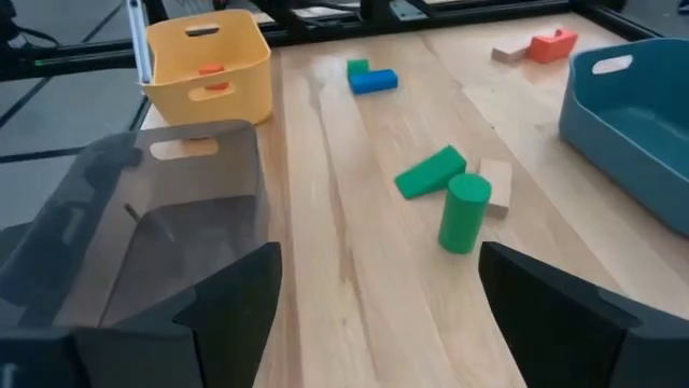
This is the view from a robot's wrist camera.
Q: Would the hand remain short of the green cylinder following a 30 centimeters forward move along its axis? Yes or no?
A: No
Q: which direction should the robot hand go, and how much, to face the blue block near column 379, row 80 straight on
Use centimetres.
A: 3.3 centimeters to the right, 3.7 centimeters up
Q: How far apart sideways are the gripper tips and the green cylinder, and in what direction? Use centimetres.
A: 7.4 centimeters to the right
